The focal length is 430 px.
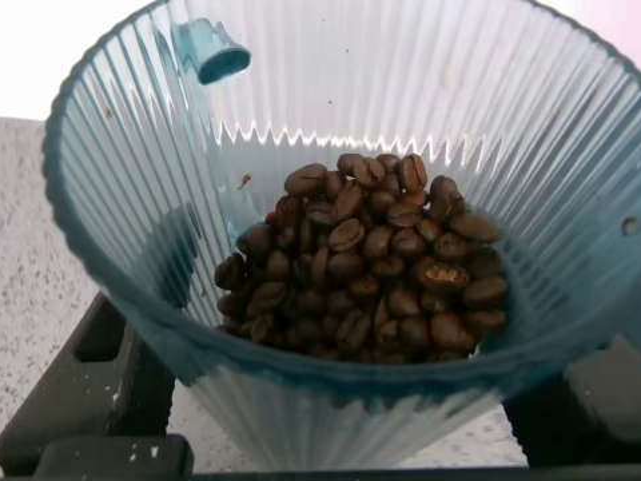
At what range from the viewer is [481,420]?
0.224 meters

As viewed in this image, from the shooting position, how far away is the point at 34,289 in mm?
247

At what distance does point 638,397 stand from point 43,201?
32.8 centimetres

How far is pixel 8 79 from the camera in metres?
0.302

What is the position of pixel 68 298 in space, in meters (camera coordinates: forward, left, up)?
(0.246, 0.150, -0.035)

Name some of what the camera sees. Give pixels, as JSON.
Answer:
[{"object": "cup", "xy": [429, 92]}]

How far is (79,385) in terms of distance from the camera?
6.9 cm

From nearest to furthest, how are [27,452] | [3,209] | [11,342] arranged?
[27,452]
[11,342]
[3,209]

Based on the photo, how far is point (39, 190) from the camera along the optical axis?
0.291 m

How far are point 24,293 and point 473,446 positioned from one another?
264mm

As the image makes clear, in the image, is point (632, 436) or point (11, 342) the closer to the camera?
point (632, 436)

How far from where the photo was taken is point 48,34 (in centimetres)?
27.2

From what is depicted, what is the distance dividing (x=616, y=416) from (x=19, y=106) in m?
0.402

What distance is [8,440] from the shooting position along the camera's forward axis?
6.1 centimetres

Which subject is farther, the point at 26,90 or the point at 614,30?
the point at 26,90

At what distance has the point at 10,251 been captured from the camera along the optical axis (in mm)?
261

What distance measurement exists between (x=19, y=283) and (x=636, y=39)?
390 mm

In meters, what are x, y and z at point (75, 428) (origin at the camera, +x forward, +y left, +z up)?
(0.063, 0.037, -0.029)
